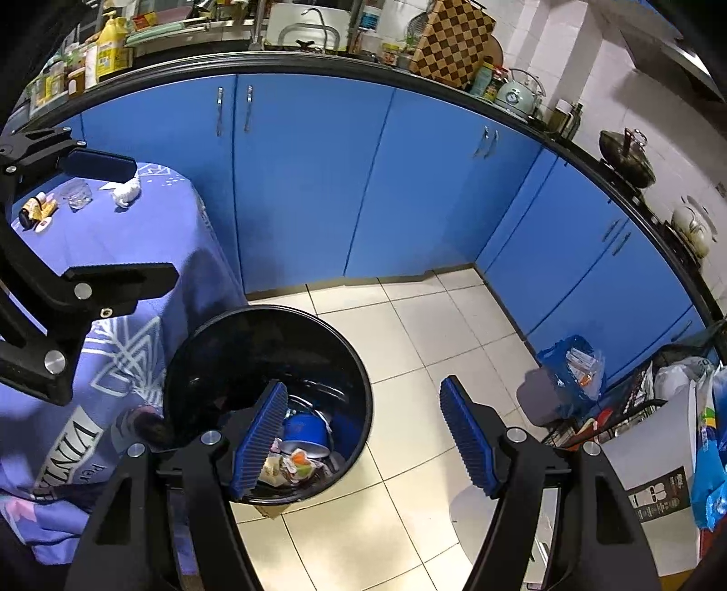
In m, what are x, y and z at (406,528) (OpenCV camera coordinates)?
(0.120, 0.609, 0.592)

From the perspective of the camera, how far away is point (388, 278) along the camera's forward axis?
1.18 m

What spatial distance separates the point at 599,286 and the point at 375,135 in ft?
2.99

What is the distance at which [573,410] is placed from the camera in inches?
27.53

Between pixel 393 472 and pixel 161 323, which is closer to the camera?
pixel 161 323

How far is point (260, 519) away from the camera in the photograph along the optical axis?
531 mm

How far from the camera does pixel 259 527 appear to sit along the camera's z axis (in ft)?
1.69

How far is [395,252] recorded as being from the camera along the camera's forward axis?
1031 mm

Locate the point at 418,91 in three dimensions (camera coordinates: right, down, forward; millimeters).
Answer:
(139, -549, 541)

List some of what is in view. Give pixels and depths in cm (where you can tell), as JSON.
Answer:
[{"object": "blue round container", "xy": [307, 430], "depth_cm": 40.0}, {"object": "white crumpled tissue wad", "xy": [126, 193]}, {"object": "white tiled floor", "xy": [436, 328], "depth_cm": 107.4}, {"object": "blue cabinet doors", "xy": [309, 182], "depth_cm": 67.2}, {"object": "round black trash bin", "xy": [346, 364], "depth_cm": 31.7}, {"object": "white appliance", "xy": [650, 459]}]

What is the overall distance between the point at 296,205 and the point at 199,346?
545 mm

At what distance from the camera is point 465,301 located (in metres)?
1.21

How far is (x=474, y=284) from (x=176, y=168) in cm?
129.2

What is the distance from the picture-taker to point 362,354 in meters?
0.92

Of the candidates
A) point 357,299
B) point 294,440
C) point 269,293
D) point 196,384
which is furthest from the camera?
point 357,299

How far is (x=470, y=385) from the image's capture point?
93.9 centimetres

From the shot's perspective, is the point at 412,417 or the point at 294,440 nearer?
the point at 294,440

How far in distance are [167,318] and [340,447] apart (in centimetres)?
30.0
